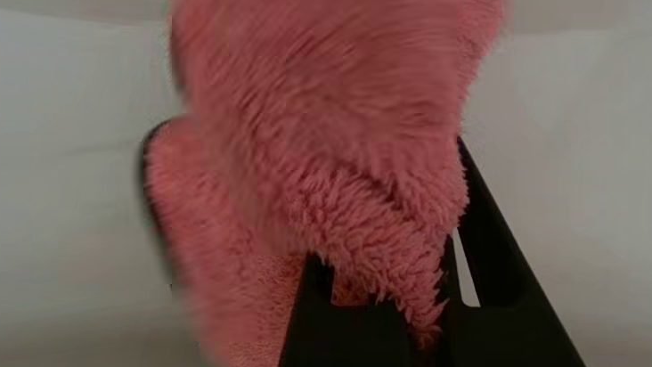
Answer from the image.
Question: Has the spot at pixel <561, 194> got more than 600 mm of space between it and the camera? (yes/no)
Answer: no

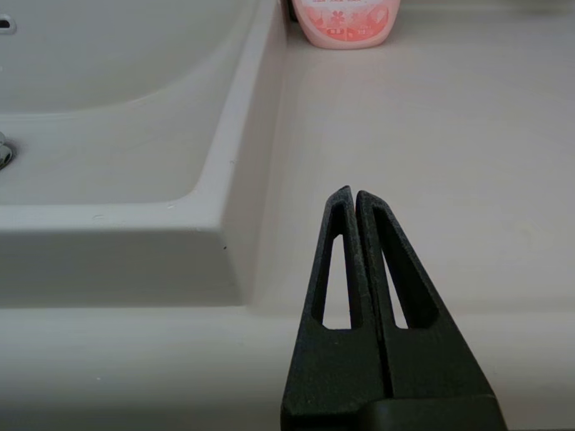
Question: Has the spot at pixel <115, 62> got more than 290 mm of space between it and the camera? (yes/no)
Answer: yes

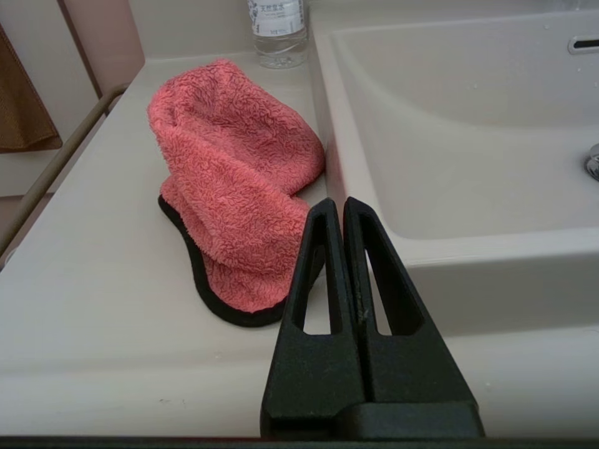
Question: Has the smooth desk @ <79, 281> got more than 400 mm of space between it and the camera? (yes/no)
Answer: no

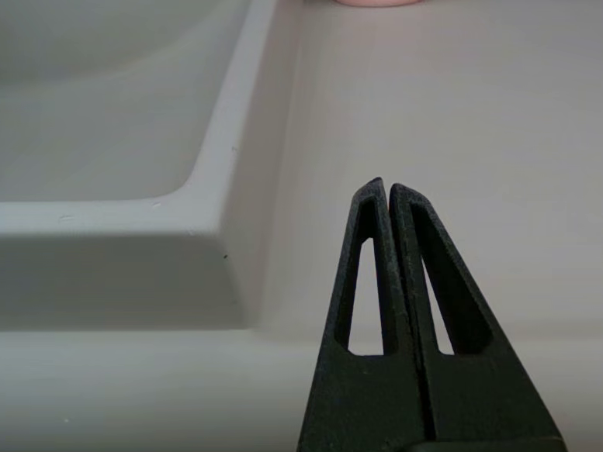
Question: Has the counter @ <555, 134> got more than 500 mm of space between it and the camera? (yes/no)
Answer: no

